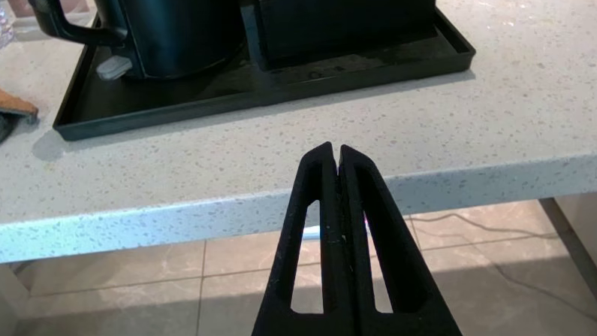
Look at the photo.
Operator: Depth to the spot at pixel (187, 309), please. Measure in cm. Just the number.
Robot: 128.8
Operator: In the actual world, the spot at pixel (528, 307) is how far from the spot at pixel (576, 62), in cm? Just the number.
Robot: 92.8
Operator: depth from camera for the spot at pixel (528, 307)
Measure in cm. Just the number.
Robot: 118.4
Operator: Estimate how far from the lens the spot at pixel (488, 144) is. Measure in cm. Just the number.
Robot: 36.3
